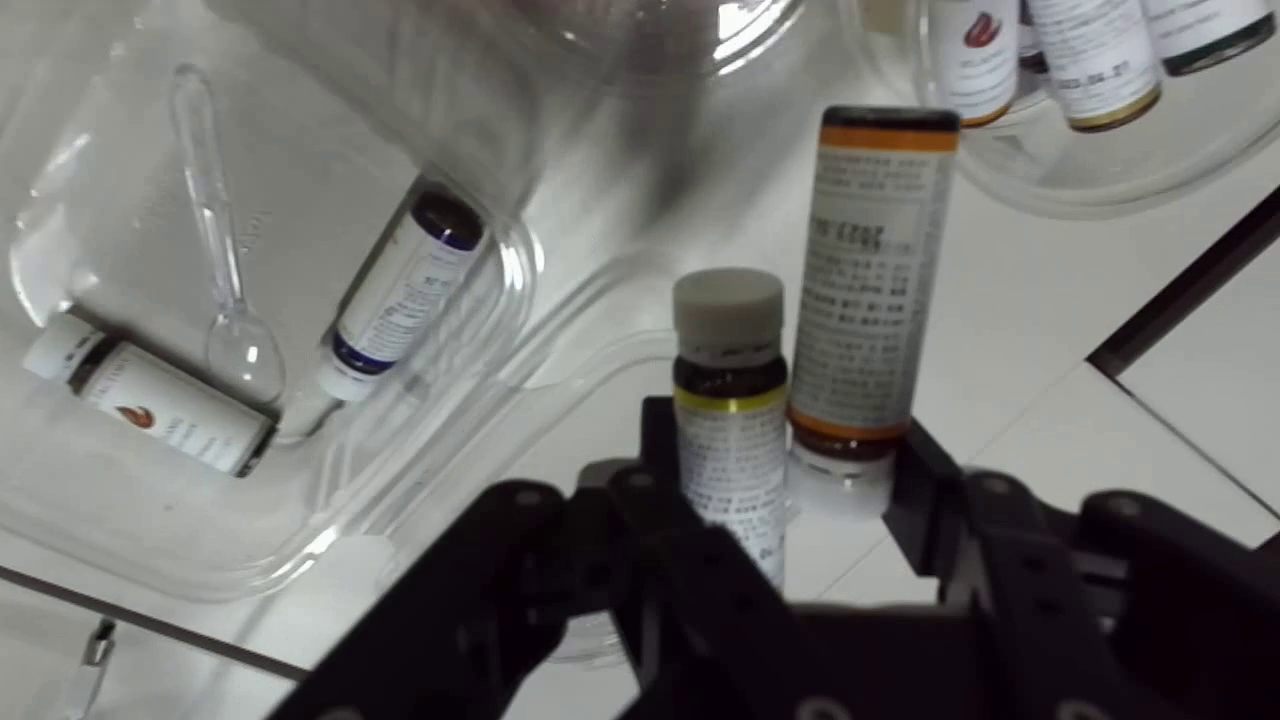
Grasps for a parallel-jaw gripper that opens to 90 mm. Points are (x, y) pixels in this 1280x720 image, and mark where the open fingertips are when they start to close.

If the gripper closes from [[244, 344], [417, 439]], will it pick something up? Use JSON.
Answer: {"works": false, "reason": "slips"}

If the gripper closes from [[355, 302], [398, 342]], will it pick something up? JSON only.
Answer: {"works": false, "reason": "too_narrow"}

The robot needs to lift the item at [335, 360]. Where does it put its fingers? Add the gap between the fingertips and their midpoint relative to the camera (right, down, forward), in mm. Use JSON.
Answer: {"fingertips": [[334, 258], [454, 333]], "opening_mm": 47, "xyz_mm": [-87, -24, 258]}

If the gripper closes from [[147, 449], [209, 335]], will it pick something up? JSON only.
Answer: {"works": true}

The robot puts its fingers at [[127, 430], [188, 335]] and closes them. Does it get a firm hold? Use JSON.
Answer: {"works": true}

